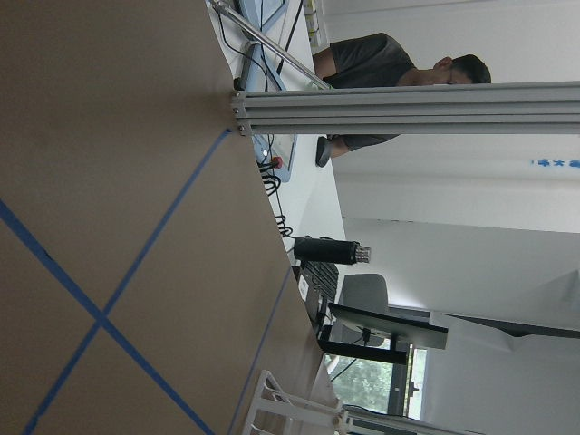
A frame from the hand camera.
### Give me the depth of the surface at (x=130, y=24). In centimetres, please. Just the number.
45.7

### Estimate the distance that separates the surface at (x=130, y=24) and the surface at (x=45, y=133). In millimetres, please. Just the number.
166

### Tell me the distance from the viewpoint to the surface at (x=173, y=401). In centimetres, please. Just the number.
57.2

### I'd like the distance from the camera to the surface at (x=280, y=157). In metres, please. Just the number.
1.007

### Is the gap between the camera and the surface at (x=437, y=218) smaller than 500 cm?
yes

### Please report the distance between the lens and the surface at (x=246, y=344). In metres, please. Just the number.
0.777

